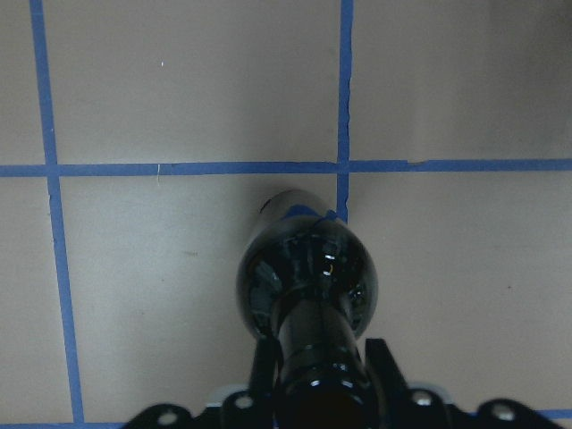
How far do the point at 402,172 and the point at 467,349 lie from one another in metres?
0.176

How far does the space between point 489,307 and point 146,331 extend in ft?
1.012

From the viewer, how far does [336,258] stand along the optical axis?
188mm

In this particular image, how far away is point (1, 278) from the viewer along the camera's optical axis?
0.356m

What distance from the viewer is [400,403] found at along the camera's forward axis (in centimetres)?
11.2

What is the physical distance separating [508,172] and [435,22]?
0.137 meters

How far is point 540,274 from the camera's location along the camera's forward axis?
0.368 metres

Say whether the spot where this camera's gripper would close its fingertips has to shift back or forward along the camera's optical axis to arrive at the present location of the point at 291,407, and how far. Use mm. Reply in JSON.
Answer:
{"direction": "back", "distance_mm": 45}

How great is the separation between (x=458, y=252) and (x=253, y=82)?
0.744 ft

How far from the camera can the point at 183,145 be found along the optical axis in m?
0.339

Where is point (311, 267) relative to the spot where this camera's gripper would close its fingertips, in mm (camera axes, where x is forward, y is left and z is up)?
(23, 2, 35)

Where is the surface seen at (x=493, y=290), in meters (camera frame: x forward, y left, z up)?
(0.369, -0.182, -0.068)

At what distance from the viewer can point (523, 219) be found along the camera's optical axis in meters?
0.358

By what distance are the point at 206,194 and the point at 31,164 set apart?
14.5 cm

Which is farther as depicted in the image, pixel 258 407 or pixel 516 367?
pixel 516 367

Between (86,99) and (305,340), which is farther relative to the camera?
(86,99)

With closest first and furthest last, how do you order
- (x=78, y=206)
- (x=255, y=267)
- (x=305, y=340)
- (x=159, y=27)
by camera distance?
1. (x=305, y=340)
2. (x=255, y=267)
3. (x=159, y=27)
4. (x=78, y=206)

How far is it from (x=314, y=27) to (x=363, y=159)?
0.112 m

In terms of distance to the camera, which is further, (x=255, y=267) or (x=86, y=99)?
(x=86, y=99)

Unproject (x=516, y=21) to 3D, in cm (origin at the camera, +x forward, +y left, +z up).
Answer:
(32.8, -18.0, 15.4)

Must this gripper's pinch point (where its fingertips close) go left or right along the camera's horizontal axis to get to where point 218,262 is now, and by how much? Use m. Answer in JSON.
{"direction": "left", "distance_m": 0.074}

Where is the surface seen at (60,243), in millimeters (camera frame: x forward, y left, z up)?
(352, 196, -25)

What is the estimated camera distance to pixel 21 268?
1.164 feet

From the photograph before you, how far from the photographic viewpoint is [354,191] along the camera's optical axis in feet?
1.147

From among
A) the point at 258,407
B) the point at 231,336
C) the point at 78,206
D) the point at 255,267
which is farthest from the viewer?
the point at 231,336

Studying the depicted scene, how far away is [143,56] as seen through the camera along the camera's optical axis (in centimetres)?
32.6

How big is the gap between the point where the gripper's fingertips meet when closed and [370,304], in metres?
0.049
